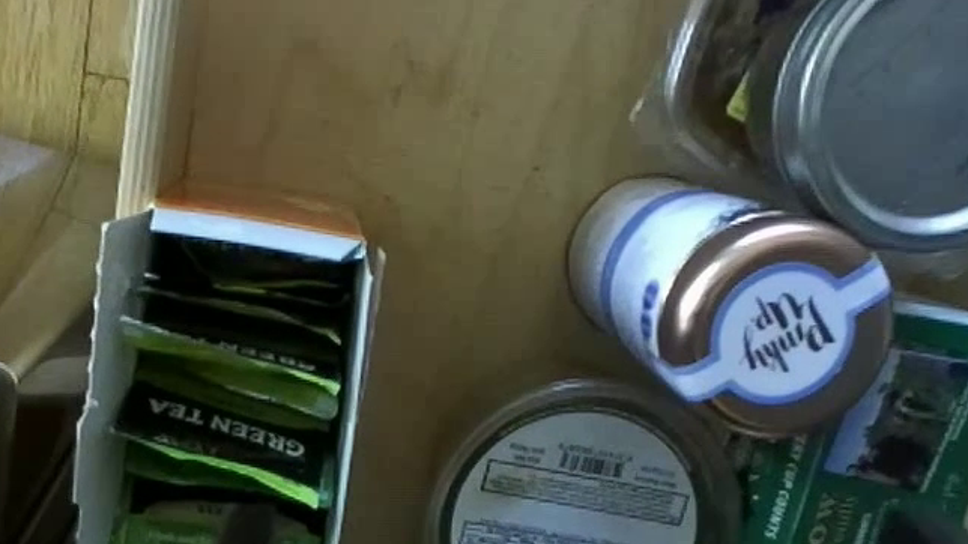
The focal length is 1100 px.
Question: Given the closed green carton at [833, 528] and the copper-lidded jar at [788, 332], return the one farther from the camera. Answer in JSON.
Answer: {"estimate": "closed green carton"}

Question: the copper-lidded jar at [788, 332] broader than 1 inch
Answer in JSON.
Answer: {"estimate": true}

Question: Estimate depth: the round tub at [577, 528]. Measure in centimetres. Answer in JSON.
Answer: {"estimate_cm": 42}

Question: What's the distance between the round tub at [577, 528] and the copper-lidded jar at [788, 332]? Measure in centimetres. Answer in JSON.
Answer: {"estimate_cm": 13}

